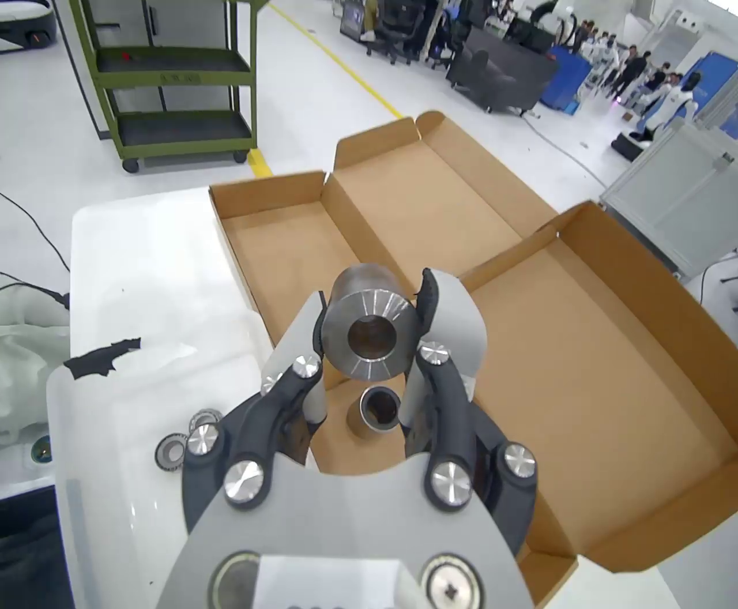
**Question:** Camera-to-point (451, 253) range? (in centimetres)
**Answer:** 42.9 cm

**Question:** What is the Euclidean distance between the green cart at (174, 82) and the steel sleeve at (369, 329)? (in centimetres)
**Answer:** 154.5 cm

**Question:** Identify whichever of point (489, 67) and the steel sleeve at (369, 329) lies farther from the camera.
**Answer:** point (489, 67)

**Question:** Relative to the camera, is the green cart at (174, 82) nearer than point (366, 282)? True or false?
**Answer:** false

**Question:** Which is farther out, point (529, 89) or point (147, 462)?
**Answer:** point (529, 89)

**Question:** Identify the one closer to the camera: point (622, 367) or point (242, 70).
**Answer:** point (622, 367)

